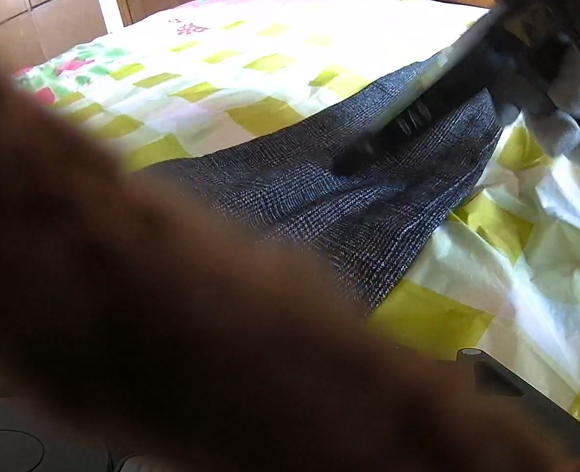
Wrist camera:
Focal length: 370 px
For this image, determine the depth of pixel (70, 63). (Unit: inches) Around 26.6in.
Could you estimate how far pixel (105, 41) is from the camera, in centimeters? Around 76.9cm.
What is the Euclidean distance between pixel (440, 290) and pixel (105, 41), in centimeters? Around 96.9cm.
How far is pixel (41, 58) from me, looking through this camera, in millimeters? Around 1594mm.
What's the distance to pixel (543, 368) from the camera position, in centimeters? Around 12.5cm.
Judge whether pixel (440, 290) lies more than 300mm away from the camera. No.
